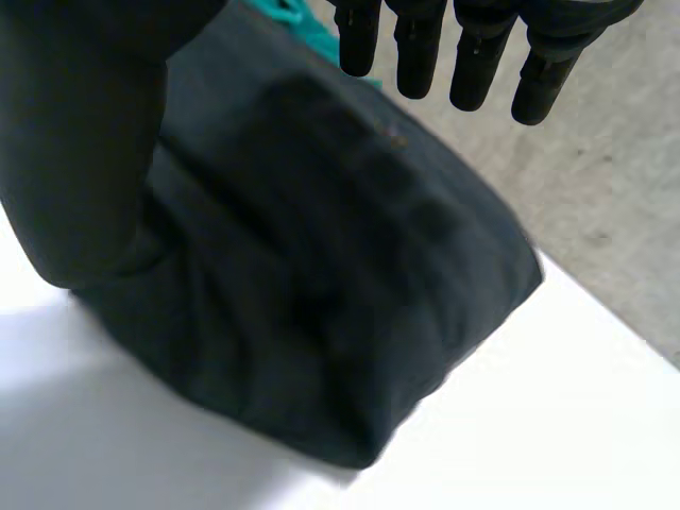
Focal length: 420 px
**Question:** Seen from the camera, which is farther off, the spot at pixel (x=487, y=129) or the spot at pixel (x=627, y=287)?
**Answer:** The spot at pixel (x=487, y=129).

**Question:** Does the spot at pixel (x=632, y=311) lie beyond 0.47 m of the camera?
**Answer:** Yes.

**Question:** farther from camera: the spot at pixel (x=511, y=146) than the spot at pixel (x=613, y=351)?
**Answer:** Yes.

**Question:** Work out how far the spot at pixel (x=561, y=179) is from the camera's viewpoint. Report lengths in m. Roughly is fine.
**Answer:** 0.67 m.

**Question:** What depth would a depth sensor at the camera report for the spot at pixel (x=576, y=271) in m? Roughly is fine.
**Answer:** 0.66 m.

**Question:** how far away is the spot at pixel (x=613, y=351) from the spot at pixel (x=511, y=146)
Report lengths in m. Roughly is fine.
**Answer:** 0.39 m.

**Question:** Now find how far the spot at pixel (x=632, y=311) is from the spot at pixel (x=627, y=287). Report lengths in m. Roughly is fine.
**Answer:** 0.04 m.

